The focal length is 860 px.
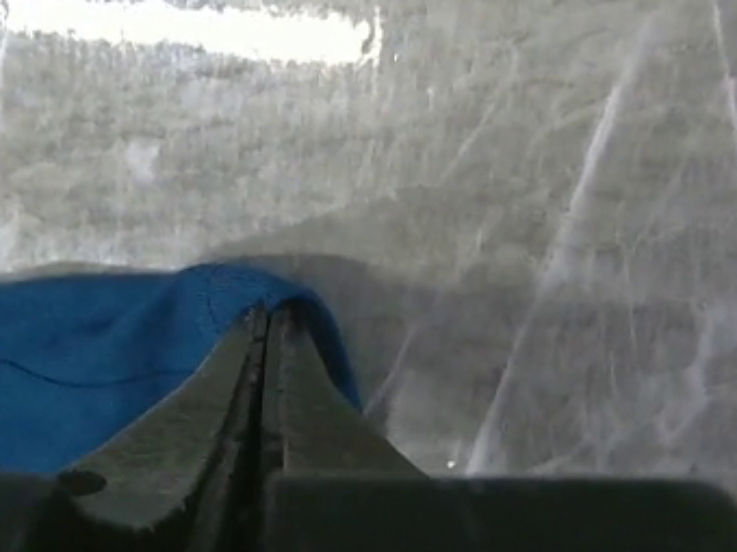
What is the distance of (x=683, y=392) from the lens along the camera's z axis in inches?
5.73

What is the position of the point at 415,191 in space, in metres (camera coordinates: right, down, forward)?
(0.008, -0.015, 0.148)

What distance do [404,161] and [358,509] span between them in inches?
4.63

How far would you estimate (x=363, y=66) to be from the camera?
145 millimetres

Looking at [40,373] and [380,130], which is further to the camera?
[40,373]

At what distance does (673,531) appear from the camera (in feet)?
0.111

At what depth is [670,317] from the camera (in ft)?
0.468

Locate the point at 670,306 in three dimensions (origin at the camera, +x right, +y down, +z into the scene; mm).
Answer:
(49, 5, 142)

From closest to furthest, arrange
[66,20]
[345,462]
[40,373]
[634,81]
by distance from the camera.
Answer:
[345,462] < [634,81] < [66,20] < [40,373]

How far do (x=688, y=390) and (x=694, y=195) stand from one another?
0.033 m

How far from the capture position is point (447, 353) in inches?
6.10

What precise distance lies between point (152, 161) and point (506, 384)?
78 millimetres

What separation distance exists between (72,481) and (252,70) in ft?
0.304

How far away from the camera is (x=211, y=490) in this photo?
76mm

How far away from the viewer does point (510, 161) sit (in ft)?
0.468

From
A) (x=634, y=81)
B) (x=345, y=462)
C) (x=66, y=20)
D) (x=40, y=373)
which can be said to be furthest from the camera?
(x=40, y=373)

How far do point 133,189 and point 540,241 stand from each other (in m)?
0.078

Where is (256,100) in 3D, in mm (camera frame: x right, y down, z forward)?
(-20, -32, 151)

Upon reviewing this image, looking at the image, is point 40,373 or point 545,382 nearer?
point 545,382

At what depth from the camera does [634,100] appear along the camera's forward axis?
0.442 feet

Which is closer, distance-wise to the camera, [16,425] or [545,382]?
[545,382]

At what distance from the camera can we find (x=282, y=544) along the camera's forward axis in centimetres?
3.3

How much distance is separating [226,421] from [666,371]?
0.082 meters
